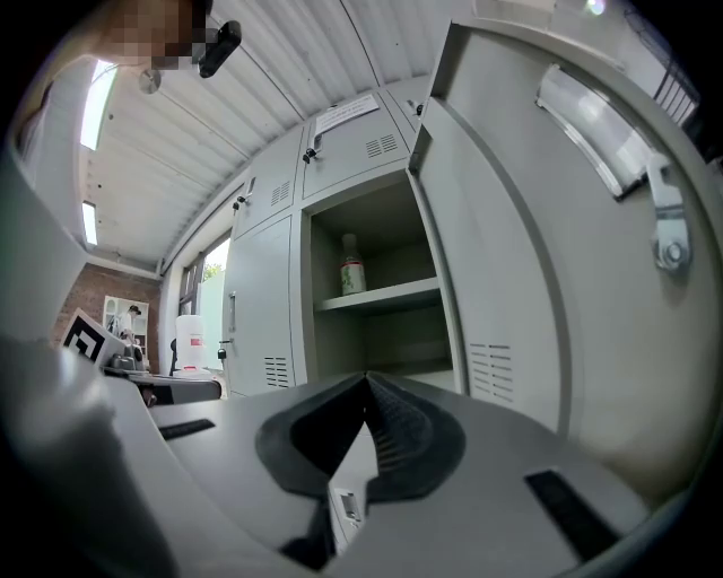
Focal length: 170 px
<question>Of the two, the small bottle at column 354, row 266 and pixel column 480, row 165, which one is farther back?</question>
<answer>the small bottle at column 354, row 266</answer>
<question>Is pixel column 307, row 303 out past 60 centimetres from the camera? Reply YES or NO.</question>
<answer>NO</answer>
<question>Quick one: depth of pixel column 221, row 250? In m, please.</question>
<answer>approx. 2.099 metres</answer>
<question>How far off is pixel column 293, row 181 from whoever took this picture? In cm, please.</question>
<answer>approx. 40.2 centimetres</answer>
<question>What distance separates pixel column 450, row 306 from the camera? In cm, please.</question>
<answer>approx. 21.6 centimetres</answer>
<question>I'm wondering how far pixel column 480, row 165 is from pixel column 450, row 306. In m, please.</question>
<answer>approx. 0.170 metres</answer>
